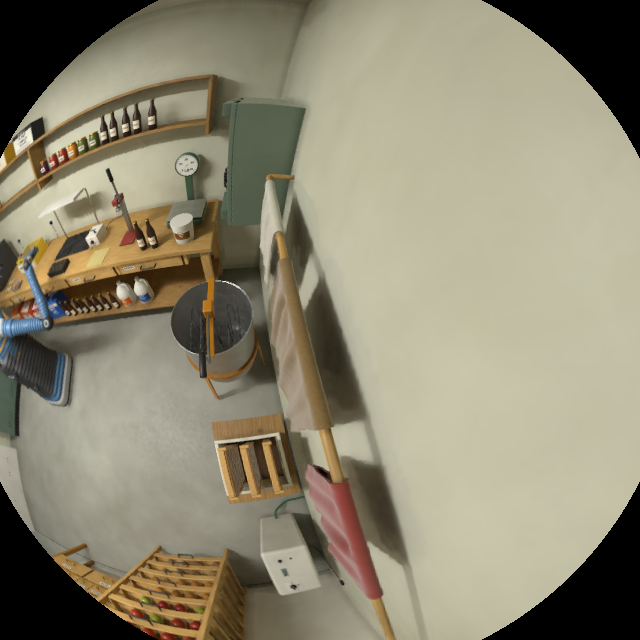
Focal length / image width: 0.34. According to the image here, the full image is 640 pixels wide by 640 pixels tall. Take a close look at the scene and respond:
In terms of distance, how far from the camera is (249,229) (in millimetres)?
1885

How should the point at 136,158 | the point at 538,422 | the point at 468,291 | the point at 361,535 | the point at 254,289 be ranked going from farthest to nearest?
the point at 254,289 → the point at 136,158 → the point at 361,535 → the point at 468,291 → the point at 538,422

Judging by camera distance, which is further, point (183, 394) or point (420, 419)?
point (183, 394)

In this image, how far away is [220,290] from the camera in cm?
118.7

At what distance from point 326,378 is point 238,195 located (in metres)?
0.790

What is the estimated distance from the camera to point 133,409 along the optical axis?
49.87 inches

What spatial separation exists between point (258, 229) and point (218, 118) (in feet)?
3.738

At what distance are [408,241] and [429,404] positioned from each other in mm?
202

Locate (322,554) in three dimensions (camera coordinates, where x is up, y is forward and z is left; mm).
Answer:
(-1960, 1034, -21)

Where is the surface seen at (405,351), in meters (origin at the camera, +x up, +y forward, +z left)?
(-0.042, 0.269, -0.113)

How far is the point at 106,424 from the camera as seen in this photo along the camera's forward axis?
108.5 cm

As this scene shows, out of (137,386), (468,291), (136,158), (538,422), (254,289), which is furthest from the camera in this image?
(254,289)

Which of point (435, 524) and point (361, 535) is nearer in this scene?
point (435, 524)

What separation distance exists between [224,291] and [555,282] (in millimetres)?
1340

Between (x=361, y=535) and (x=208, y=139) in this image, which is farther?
(x=208, y=139)

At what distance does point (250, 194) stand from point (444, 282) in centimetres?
86.3

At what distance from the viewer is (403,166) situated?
21.5 centimetres

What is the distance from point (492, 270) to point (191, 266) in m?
2.257

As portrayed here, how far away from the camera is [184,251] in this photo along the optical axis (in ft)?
3.739

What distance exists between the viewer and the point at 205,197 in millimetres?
1433

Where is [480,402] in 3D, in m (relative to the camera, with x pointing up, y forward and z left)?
(-0.080, 0.159, -0.156)

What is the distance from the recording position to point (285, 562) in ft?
1.997

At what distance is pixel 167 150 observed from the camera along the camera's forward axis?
3.096 ft
